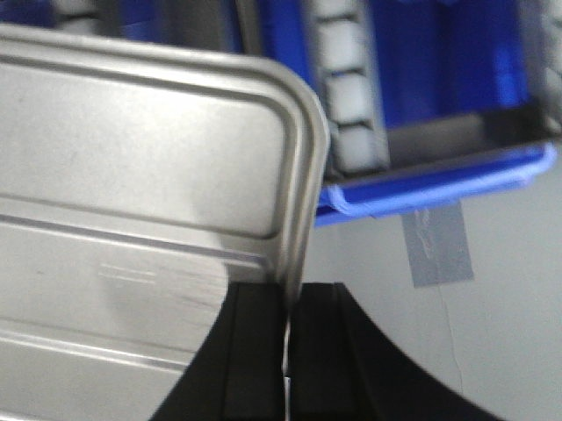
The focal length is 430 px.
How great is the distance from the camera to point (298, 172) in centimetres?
12.3

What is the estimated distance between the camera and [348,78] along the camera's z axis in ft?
0.977

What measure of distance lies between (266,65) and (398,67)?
2.165 ft

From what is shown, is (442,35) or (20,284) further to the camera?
(442,35)

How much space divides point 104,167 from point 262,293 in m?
0.062

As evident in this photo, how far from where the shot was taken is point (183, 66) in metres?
0.118

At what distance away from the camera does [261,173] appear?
125 millimetres

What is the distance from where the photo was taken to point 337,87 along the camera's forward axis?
29.9cm

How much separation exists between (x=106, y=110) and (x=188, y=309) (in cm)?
6.6

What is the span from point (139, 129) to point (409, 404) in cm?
9.9

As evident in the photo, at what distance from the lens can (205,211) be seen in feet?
0.424

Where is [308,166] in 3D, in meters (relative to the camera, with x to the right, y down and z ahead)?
(0.007, -0.008, 0.121)

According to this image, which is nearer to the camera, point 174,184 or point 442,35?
point 174,184

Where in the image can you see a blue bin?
[439, 175]

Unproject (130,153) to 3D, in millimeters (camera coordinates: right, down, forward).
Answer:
(-44, -12, 127)

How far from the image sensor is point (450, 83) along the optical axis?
727mm

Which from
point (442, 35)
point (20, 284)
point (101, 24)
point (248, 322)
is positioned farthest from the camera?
point (442, 35)

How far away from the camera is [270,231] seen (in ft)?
0.416
